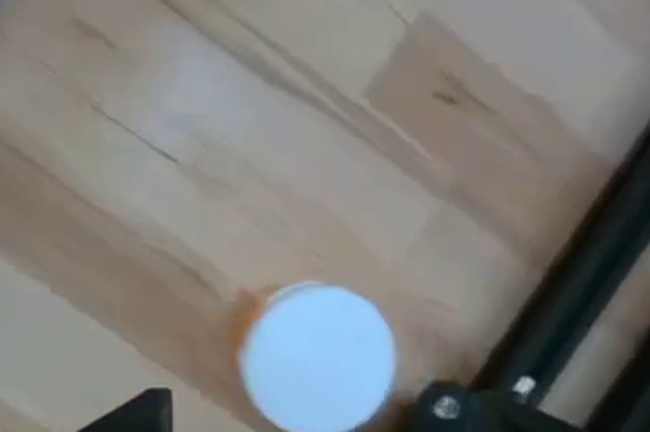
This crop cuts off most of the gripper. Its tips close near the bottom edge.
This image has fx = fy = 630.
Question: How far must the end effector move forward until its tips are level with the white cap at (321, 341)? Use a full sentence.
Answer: The gripper's remaining advance to be level with the white cap at (321, 341) is 7.5 centimetres.

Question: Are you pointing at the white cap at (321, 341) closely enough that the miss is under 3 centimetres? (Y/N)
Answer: Y

